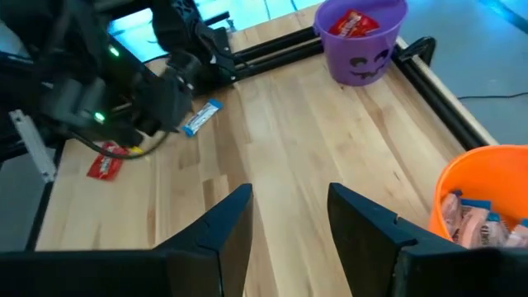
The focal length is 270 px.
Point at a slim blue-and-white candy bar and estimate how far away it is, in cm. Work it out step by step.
Position in the image: (213, 106)
Edges: (185, 133), (218, 100)
Apparent size = sqrt((218 - 185)**2 + (133 - 100)**2) = 47 px
Real size ~ 9.4 cm
Distance from the camera = focal length * real size / apparent size = 270 * 9.4 / 47 = 54.0 cm
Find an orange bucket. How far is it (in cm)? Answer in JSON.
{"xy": [487, 172], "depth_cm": 29.4}
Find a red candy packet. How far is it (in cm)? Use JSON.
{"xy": [355, 25], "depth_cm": 43.8}
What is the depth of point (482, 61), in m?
1.53
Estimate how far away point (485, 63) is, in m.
1.52
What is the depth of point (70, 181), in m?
0.54
